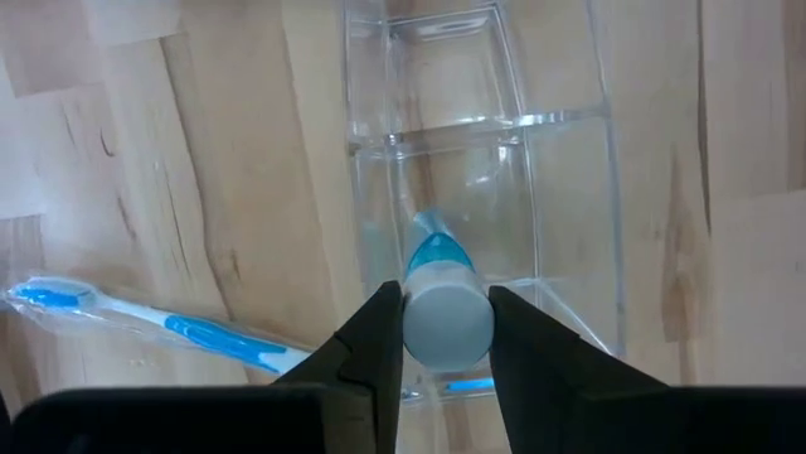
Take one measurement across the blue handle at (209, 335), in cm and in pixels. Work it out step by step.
Actual span ≈ 4.9 cm
Endpoints: (165, 320), (261, 353)
Span in pixels = sqrt((261 - 165)^2 + (353 - 320)^2) = 102 px
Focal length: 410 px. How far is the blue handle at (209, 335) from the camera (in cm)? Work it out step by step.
Distance from the camera = focal length * actual span / span in pixels = 410 * 4.9 / 102 = 19.7 cm
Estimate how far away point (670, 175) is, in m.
0.176
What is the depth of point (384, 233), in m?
0.187
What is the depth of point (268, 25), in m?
0.174
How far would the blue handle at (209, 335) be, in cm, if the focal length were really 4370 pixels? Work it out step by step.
Distance from the camera = focal length * actual span / span in pixels = 4370 * 4.9 / 102 = 209.9 cm
